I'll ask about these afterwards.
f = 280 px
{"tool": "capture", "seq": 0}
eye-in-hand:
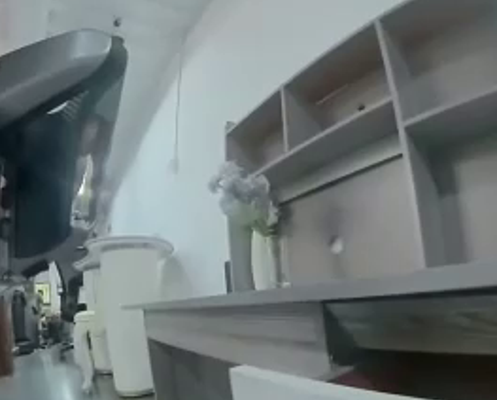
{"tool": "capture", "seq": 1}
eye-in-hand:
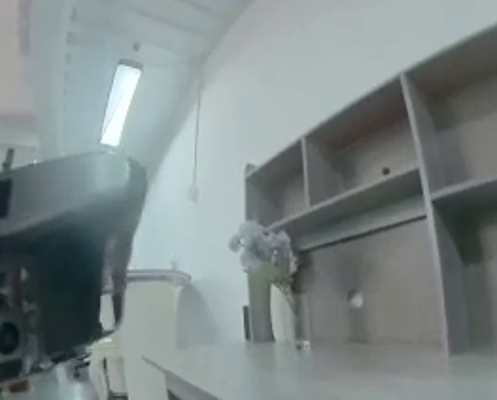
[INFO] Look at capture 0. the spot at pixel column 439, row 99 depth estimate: 0.53 m.
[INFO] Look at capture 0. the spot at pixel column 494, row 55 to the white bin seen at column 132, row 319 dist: 1.62 m.
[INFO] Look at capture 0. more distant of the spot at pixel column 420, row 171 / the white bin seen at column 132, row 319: The white bin seen at column 132, row 319.
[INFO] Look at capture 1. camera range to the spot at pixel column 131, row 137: 3.52 m.
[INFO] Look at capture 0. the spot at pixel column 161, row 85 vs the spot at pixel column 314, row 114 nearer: The spot at pixel column 314, row 114.
